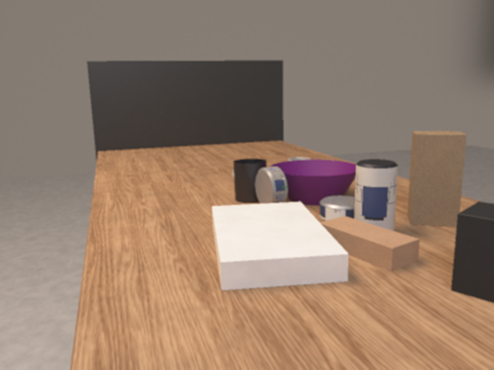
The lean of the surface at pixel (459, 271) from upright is 0°.
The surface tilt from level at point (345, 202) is 1°.
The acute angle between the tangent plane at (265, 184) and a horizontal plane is 90°.
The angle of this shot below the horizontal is 13°.
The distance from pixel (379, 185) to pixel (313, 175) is 13.9 in.
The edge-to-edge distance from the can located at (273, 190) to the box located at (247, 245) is 2.6 in.
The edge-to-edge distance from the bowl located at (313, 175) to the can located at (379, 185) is 4.4 in.
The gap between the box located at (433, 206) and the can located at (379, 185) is 2.0 in.
